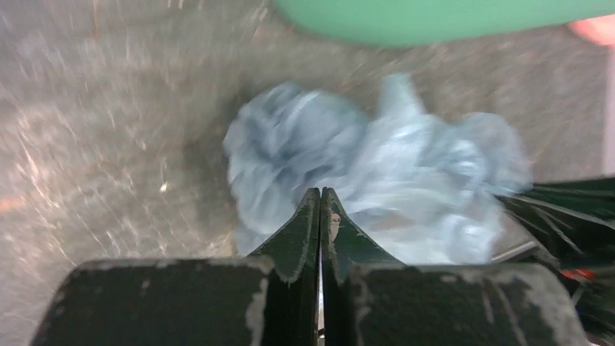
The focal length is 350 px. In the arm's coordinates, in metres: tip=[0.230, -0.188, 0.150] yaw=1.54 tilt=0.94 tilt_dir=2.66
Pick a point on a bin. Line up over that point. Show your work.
Bin: pixel (461, 0)
Spot straight below the gripper: (241, 172)
Gap right in the picture ≈ 0.077 m
Gap up in the picture ≈ 0.092 m
Picture right, in the arm's axes = (cos(yaw), sin(yaw)) = (cos(1.54), sin(1.54)) = (0.031, 1.000)
Picture up, in the arm's axes = (-sin(yaw), cos(yaw)) = (-1.000, 0.031)
Move = gap right × picture right + gap up × picture up = 0.077 × (0.031, 1.000) + 0.092 × (-1.000, 0.031) = (-0.090, 0.080) m
Goal = tip + move = (0.230, -0.188) + (-0.090, 0.080) = (0.140, -0.108) m
Length of the move = √((-0.090)² + 0.080²) = 0.120 m
Lined up already (within 0.02 m)? 0.120 ≥ 0.02, so no
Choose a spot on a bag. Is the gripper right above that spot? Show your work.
Bag: pixel (398, 153)
Spot straight below the gripper: (241, 172)
Gap right in the picture ≈ 0.080 m
Gap up in the picture ≈ 0.012 m
Picture right, in the arm's axes = (cos(yaw), sin(yaw)) = (cos(1.54), sin(1.54)) = (0.031, 1.000)
Picture up, in the arm's axes = (-sin(yaw), cos(yaw)) = (-1.000, 0.031)
Move = gap right × picture right + gap up × picture up = 0.080 × (0.031, 1.000) + 0.012 × (-1.000, 0.031) = (-0.010, 0.080) m
Goal = tip + move = (0.230, -0.188) + (-0.010, 0.080) = (0.220, -0.108) m
Length of the move = √((-0.010)² + 0.080²) = 0.081 m
Lined up (within 0.02 m)? 0.081 ≥ 0.02, so no
